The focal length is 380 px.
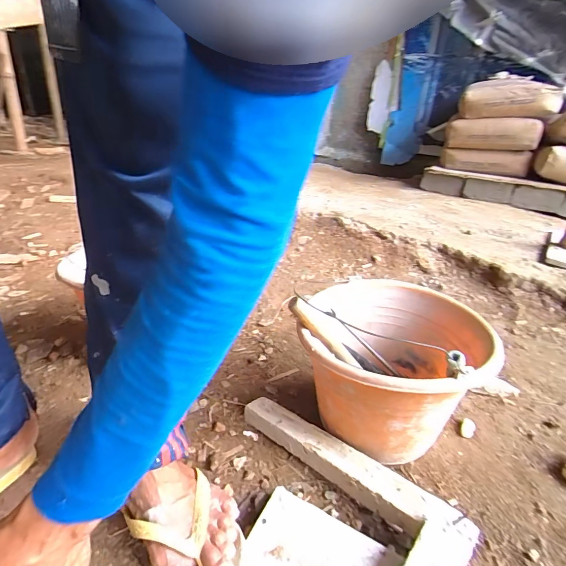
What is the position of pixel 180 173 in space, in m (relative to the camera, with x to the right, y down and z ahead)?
(-0.055, -0.058, 0.200)

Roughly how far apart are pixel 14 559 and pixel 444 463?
21.68 inches

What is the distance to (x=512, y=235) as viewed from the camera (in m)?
1.570

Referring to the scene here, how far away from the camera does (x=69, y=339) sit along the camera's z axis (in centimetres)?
76.9

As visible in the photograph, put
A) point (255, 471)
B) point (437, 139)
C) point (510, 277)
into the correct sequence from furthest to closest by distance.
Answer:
1. point (437, 139)
2. point (510, 277)
3. point (255, 471)

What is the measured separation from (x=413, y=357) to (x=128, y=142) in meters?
0.578

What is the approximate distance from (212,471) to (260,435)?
0.310 feet

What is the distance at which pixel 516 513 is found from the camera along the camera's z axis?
0.521 metres

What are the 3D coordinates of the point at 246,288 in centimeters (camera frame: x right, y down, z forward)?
(-2.2, 0.3, 22.2)

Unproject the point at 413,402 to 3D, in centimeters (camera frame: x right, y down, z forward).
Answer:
(16.4, 14.9, 47.0)

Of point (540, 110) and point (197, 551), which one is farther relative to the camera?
point (540, 110)

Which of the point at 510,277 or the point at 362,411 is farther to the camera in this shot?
the point at 510,277

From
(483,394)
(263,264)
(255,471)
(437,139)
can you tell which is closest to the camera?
(263,264)

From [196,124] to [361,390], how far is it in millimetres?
385

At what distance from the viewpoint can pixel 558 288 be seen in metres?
0.991

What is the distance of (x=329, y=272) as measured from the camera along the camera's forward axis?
1.127 metres

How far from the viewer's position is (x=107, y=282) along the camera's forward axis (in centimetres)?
37.1

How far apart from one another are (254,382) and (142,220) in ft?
1.472

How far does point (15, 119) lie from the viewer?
226.7 cm

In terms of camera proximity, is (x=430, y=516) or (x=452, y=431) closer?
(x=430, y=516)

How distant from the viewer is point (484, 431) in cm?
63.8

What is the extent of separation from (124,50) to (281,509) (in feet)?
1.665

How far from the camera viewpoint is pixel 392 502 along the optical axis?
47.1 cm
